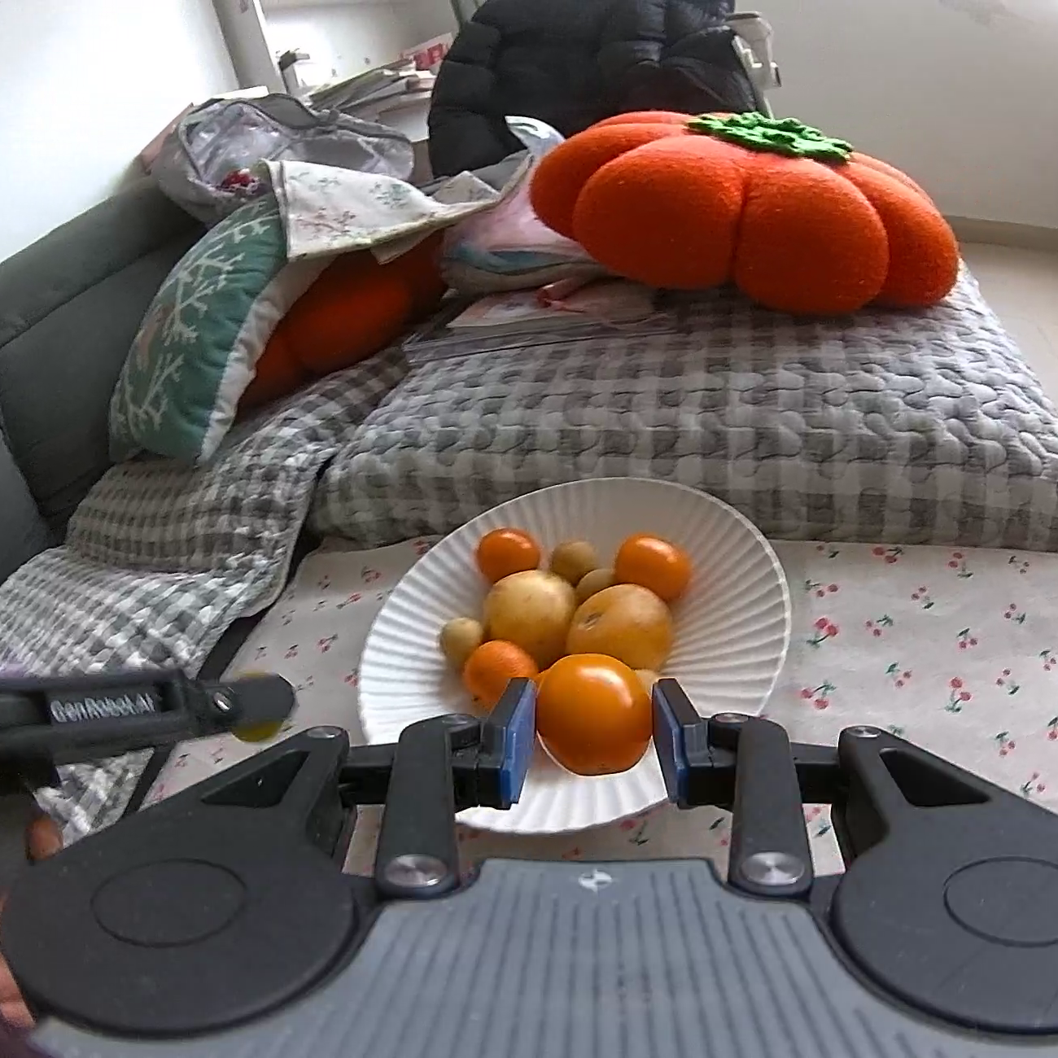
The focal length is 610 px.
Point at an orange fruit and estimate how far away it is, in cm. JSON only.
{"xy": [595, 710], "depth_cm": 13.5}
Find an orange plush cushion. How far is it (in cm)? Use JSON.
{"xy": [825, 229], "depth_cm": 33.4}
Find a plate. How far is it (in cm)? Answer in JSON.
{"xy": [735, 608], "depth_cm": 27.5}
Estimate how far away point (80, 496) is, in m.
0.62
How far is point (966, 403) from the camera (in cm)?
30.1
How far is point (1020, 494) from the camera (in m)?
0.28
